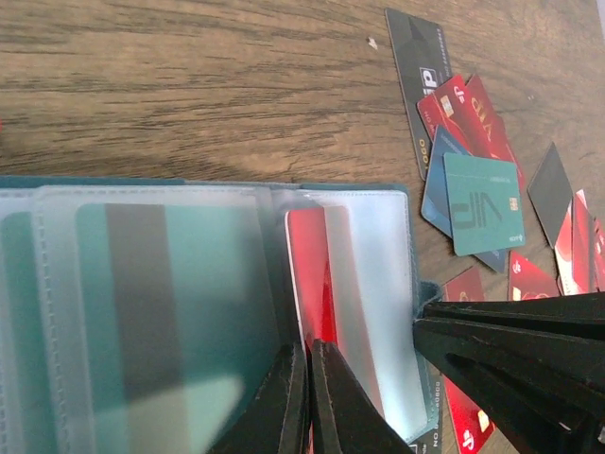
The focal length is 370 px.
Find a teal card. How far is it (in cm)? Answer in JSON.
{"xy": [484, 198], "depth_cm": 21.2}
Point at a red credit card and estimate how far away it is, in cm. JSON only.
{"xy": [474, 427], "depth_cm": 18.4}
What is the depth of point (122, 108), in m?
0.10
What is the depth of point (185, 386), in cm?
8.3
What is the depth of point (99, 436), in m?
0.07
